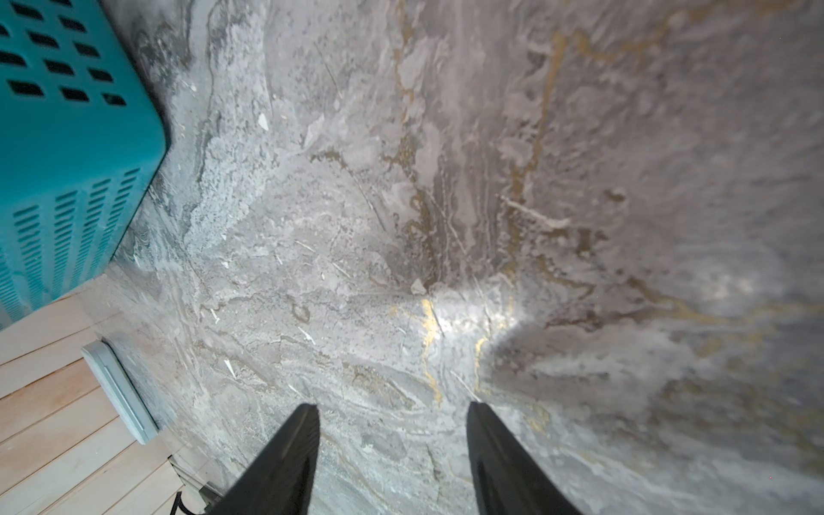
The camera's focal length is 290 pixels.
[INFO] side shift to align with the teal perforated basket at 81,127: Left by 13.6 centimetres.
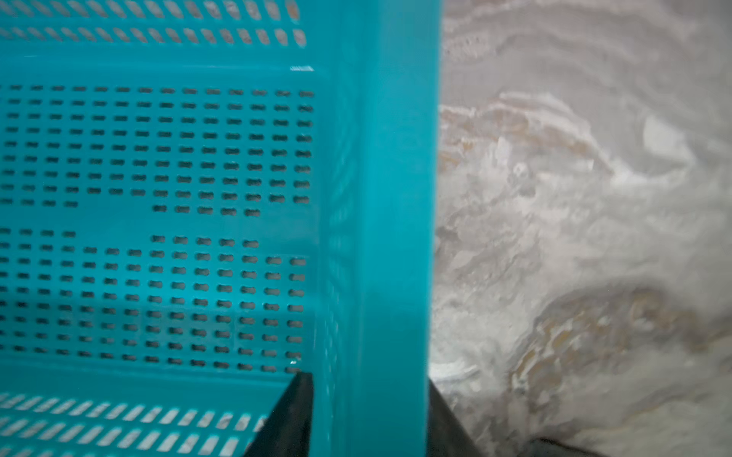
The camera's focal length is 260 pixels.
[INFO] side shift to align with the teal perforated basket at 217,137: Left by 8.2 centimetres.
